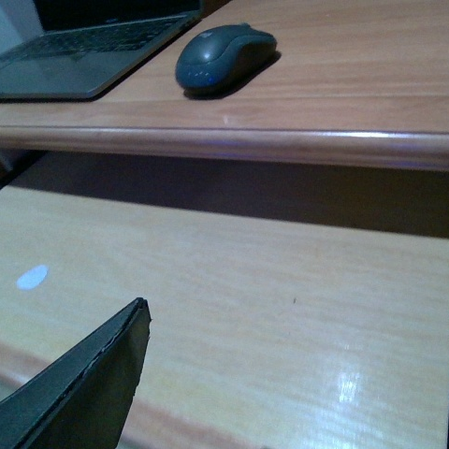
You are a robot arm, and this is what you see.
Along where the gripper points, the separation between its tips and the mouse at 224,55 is 9.3 inches.
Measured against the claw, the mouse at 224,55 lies left.
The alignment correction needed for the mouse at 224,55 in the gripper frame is 1.6 inches to the left and 1.7 inches up.
